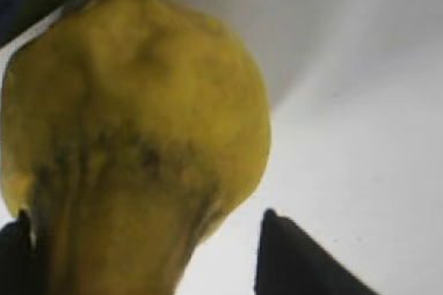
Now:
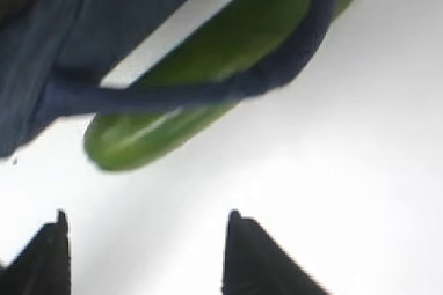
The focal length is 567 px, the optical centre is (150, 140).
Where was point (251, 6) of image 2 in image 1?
out of view
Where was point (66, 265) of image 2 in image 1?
on the gripper
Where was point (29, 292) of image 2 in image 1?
on the gripper
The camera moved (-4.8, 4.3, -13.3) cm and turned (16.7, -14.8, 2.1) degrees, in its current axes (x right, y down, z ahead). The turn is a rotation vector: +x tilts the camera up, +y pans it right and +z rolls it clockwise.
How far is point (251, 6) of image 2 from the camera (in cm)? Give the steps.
Same point in image 1: out of view, so can't triangulate
Depth by eye ≈ 27.1 cm
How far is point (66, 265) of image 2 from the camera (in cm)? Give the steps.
Same point in image 1: it moves with the camera, so can't triangulate
Depth by eye ≈ 11.4 cm
